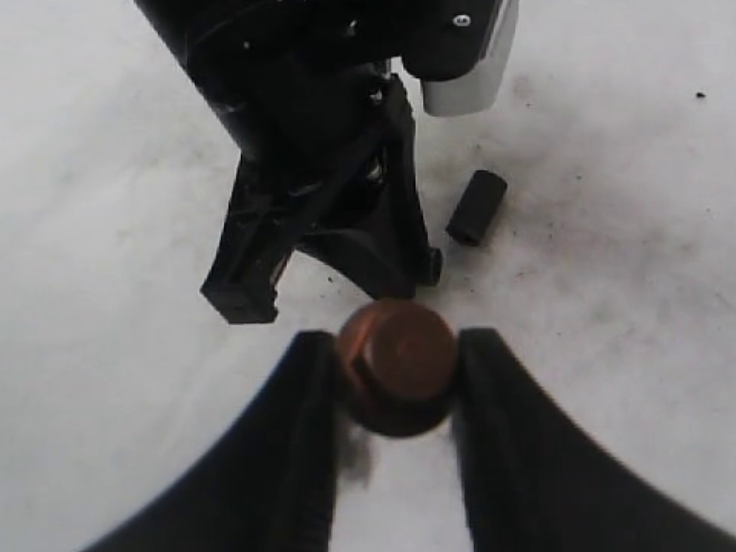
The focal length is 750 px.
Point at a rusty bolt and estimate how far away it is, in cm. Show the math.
Position in the image: (394, 354)
Edge pixels: (395, 299), (395, 436)
Size in pixels = 436 - 299 = 137 px
True size ~ 1.9 cm
Depth = focal length * true size / size in pixels = 750 * 1.9 / 137 = 10.4 cm
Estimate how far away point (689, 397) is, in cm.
31.0
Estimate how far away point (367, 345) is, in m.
0.107
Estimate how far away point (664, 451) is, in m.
0.302
